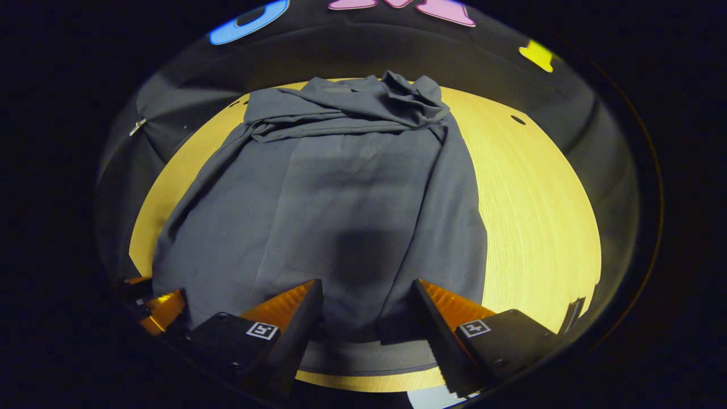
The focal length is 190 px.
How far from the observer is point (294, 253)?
15.4cm

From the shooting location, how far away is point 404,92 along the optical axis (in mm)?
232

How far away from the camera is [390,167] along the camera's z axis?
20.9 centimetres

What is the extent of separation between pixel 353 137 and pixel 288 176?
0.375 ft

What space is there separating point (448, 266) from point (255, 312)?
0.507 ft

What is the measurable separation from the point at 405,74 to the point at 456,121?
0.303 m

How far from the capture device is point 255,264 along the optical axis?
14.3 cm

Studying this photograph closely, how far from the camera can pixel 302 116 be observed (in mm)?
249

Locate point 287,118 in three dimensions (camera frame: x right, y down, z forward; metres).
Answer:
(-0.125, -0.168, 0.243)

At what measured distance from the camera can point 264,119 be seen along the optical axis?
0.232m

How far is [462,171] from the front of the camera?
0.198 m

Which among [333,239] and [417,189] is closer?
[333,239]

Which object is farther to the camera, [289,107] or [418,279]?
[289,107]

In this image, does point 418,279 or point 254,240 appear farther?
point 254,240

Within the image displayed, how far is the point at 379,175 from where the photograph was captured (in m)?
0.203

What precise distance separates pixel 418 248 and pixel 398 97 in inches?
9.89

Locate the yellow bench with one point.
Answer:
(540,216)

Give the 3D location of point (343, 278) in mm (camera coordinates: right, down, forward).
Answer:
(-18, 65, 141)
